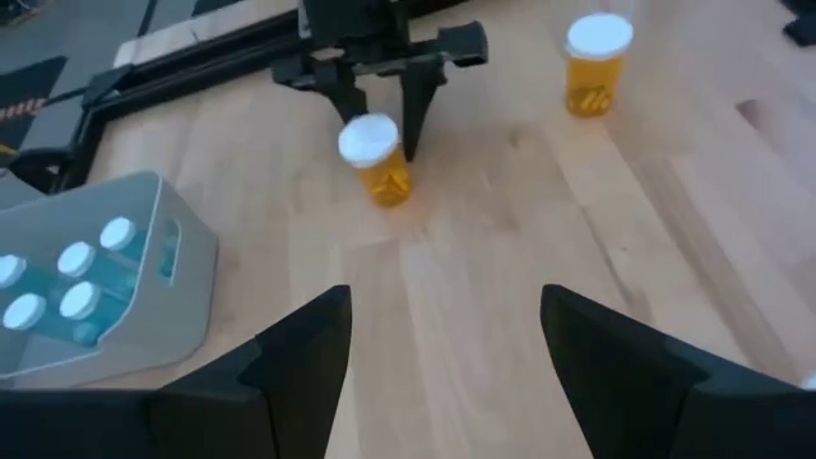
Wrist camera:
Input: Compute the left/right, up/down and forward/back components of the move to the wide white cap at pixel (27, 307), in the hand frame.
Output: 29.3 cm left / 9.8 cm down / 16.6 cm forward
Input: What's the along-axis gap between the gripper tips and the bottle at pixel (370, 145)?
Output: about 20.8 cm
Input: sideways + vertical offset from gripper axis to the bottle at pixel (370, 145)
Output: 4.1 cm left / 1.3 cm up
